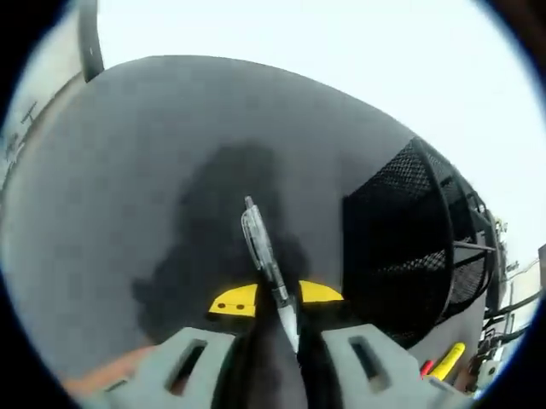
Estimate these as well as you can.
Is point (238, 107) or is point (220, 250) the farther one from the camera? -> point (238, 107)
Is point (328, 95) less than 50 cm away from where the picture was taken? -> yes
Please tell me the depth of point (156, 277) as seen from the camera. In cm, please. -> 10.2 cm
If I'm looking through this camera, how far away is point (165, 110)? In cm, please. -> 16.9 cm
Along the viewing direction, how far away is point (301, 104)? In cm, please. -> 23.7 cm
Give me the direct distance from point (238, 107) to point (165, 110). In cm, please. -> 9.4 cm
